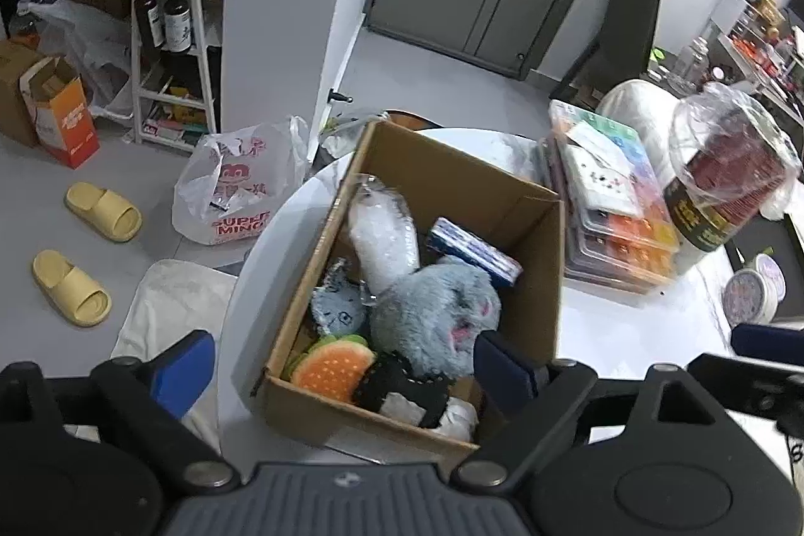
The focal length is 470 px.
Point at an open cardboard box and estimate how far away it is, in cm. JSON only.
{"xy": [502, 183], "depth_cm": 33.5}
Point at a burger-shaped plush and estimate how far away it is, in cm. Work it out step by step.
Location: (332, 366)
Edge pixels: (308, 351), (361, 378)
Span in pixels = sqrt((361 - 308)**2 + (378 - 351)**2) = 59 px
Real span ~ 3.7 cm
Distance from the camera = focal length * real span / span in pixels = 470 * 3.7 / 59 = 29.5 cm
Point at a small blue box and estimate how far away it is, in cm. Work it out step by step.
Location: (474, 249)
Edge pixels: (430, 229), (517, 280)
Span in pixels = sqrt((517 - 430)**2 + (280 - 229)**2) = 101 px
Real span ~ 7.6 cm
Distance from the camera = focal length * real span / span in pixels = 470 * 7.6 / 101 = 35.4 cm
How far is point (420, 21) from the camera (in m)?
1.84
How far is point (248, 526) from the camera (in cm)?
4.9
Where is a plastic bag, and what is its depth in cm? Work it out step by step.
Location: (238, 189)
Edge pixels: (173, 201), (309, 167)
Span in pixels = sqrt((309 - 173)**2 + (201 - 167)**2) = 140 px
Real span ~ 30.4 cm
Distance from the camera = focal length * real span / span in pixels = 470 * 30.4 / 140 = 102.1 cm
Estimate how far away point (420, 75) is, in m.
1.76
